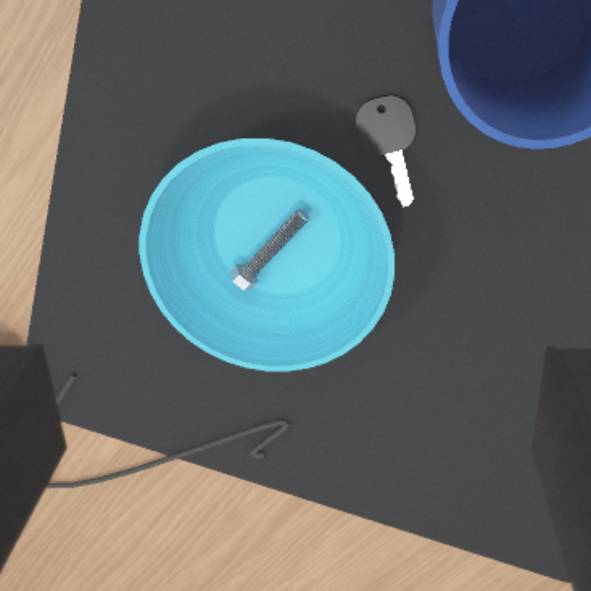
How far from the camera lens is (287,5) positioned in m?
0.318

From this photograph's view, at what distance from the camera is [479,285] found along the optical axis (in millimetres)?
367

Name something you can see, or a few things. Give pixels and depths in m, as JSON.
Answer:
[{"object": "key", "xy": [388, 136], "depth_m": 0.335}, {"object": "mug", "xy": [561, 15], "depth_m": 0.299}, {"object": "bowl", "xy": [297, 284], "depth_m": 0.377}, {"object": "bolt", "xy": [268, 252], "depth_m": 0.360}]

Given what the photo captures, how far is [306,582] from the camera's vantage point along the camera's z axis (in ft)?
1.600

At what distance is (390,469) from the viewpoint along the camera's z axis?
431 millimetres

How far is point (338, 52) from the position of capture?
32.4 centimetres

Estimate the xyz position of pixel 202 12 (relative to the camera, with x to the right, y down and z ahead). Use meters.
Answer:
(-0.040, -0.123, 0.325)

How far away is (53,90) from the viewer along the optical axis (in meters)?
0.353

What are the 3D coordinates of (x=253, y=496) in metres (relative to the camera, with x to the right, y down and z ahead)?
(-0.025, 0.124, 0.458)

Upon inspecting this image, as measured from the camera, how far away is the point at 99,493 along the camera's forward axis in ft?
1.555

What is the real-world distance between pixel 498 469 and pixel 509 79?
0.731 feet

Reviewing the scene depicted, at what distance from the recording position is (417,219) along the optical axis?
0.355m
